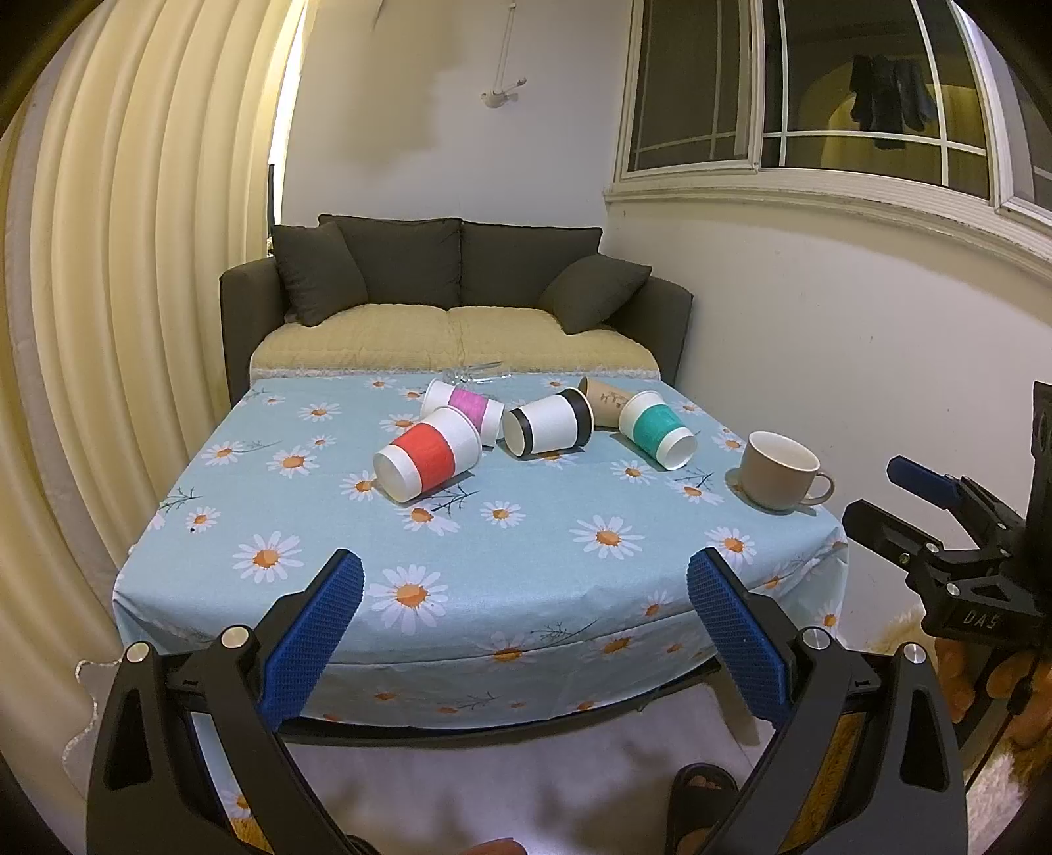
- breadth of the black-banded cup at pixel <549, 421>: 6.6 cm
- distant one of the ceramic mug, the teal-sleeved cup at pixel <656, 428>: The teal-sleeved cup
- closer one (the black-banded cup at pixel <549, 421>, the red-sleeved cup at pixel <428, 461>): The red-sleeved cup
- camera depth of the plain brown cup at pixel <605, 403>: 54.6 cm
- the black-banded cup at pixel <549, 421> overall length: 11.0 cm
